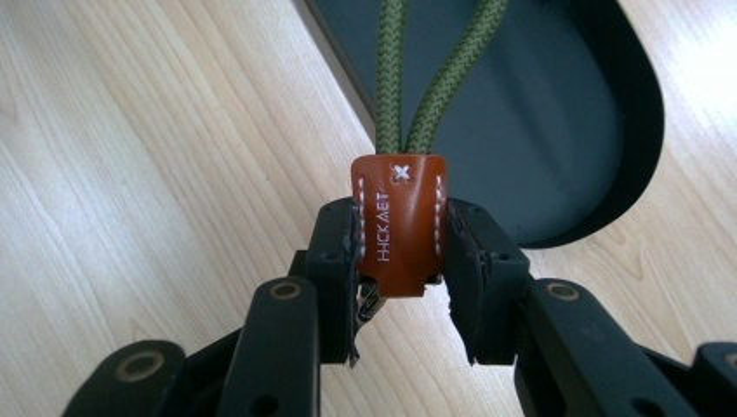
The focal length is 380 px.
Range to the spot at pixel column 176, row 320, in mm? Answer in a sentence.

Looking through the camera, the spot at pixel column 176, row 320 is about 221 mm away.

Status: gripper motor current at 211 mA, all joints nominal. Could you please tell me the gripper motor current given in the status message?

The gripper motor current is 211 mA.

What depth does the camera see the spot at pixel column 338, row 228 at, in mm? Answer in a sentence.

In camera coordinates, the spot at pixel column 338, row 228 has a depth of 86 mm.

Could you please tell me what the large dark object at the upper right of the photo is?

It appears to be a dark tray with a rounded end and a raised rim.

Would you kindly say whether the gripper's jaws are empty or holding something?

The jaws are holding a brown leather-like piece attached to a green cord.

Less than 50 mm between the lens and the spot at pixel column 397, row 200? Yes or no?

no

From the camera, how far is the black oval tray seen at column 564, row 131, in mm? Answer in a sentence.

The depth of the black oval tray seen at column 564, row 131 is 241 mm.

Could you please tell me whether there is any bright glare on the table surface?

Yes, there is a bright patch of glare on the table near the upper right.

